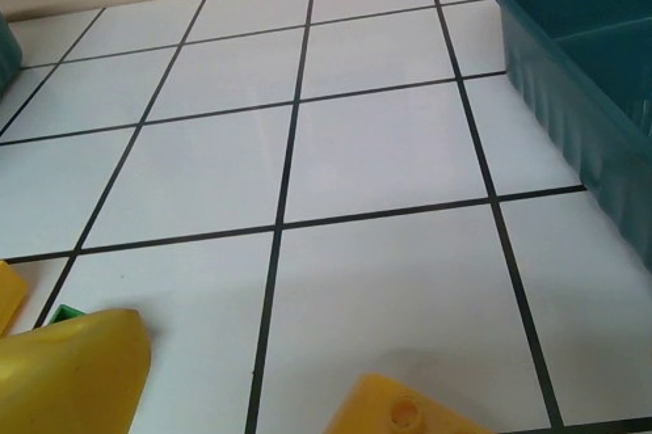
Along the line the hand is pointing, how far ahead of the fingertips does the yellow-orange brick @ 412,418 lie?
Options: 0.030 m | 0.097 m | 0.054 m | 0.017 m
0.017 m
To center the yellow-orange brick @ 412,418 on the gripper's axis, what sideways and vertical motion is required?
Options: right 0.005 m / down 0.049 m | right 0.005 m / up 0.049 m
right 0.005 m / down 0.049 m
